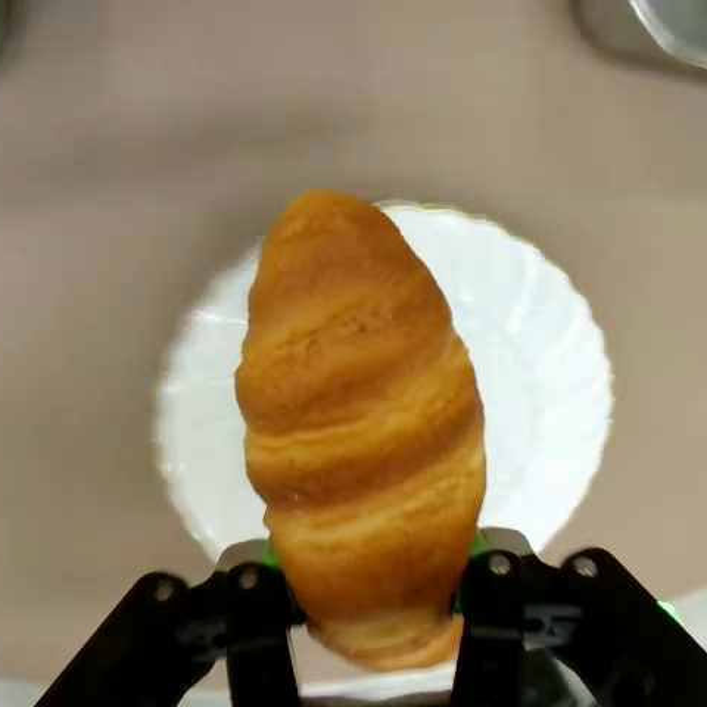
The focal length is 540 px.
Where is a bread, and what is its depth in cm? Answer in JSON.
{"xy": [357, 386], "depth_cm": 9.7}
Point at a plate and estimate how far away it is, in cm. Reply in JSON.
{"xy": [533, 339], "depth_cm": 23.7}
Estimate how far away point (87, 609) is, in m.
0.293
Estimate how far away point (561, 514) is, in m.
0.278
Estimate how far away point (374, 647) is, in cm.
11.2
